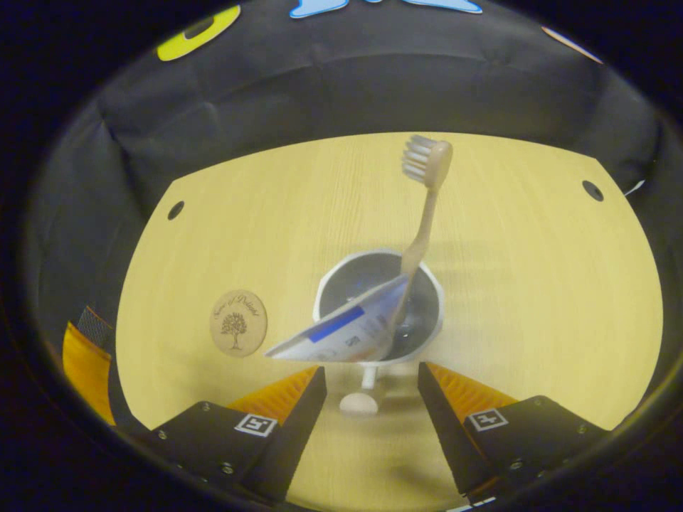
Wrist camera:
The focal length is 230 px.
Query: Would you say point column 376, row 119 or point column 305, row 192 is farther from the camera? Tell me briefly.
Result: Farther: point column 376, row 119
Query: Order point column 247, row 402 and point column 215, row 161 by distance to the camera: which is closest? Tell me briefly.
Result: Point column 247, row 402, it seems.
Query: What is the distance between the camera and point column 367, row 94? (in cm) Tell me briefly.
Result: Around 35.3 centimeters.
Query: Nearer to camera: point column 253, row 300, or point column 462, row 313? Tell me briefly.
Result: Point column 462, row 313, I think.
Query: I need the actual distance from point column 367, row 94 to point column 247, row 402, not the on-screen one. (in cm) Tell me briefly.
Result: Looks like 53.3 centimeters.
